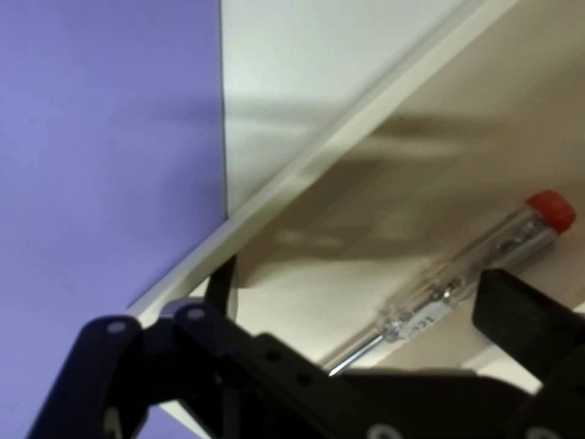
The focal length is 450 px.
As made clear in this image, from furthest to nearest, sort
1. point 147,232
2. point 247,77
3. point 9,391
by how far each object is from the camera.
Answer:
point 9,391, point 147,232, point 247,77

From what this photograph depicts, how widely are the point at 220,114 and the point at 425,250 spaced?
8.9 centimetres

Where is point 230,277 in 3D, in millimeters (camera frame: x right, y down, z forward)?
(-19, 18, 137)

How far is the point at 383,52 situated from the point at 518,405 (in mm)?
104

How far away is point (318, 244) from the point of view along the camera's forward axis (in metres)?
0.165

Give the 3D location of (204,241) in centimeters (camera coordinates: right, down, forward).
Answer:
(-3.3, 0.8, 16.4)

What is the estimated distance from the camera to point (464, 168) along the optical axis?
6.15 inches

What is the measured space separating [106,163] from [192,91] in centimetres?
4.0

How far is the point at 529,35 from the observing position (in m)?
0.139

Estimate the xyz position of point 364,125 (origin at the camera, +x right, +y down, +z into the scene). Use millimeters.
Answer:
(23, -30, 143)

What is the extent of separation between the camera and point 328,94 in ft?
0.475

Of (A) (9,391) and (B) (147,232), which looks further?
(A) (9,391)

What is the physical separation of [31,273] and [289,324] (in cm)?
10.2

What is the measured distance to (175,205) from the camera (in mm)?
159

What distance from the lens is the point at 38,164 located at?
0.499ft

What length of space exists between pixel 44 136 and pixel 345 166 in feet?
0.336

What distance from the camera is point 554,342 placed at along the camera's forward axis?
3.93 inches

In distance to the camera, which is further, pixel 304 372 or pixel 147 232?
pixel 147 232

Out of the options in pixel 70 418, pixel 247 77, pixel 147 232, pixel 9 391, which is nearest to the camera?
pixel 70 418

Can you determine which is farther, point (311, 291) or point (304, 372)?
point (311, 291)

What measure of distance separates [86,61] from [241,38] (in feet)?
0.163

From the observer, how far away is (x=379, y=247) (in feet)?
0.548

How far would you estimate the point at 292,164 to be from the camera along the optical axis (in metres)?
0.150
